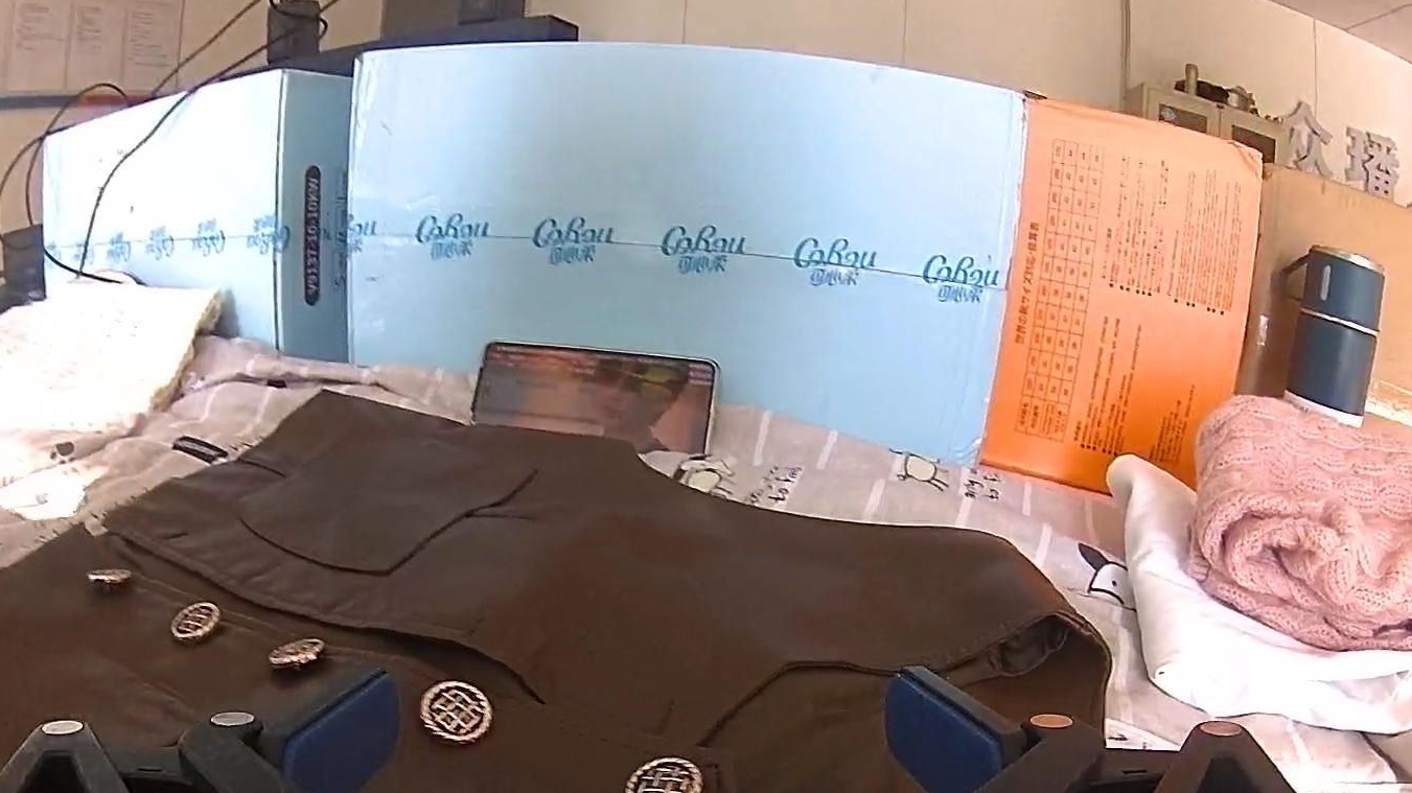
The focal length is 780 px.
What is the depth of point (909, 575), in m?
0.313
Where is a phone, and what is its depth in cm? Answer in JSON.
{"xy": [653, 403], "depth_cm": 50.0}
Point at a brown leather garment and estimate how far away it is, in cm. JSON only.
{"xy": [630, 615], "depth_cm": 27.3}
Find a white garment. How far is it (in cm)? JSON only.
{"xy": [1223, 662], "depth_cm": 24.2}
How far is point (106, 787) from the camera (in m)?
0.068
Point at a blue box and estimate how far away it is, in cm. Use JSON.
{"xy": [810, 225], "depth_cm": 47.2}
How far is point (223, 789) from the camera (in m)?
0.074
